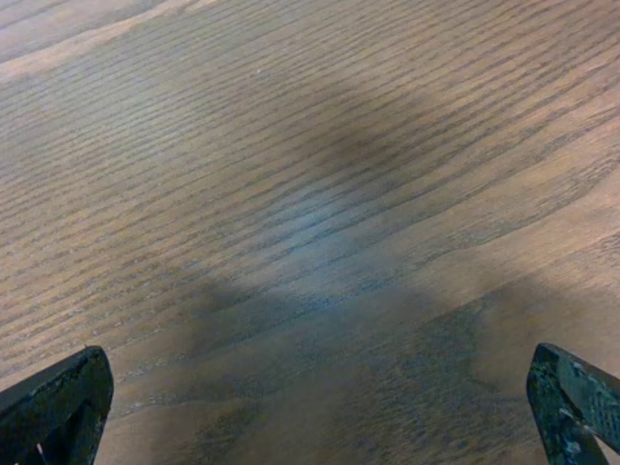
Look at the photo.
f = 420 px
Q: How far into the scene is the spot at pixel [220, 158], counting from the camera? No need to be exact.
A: 17 cm.
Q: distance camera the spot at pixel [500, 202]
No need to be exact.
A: It's roughly 14 cm from the lens.
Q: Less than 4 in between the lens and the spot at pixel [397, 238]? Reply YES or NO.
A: NO.
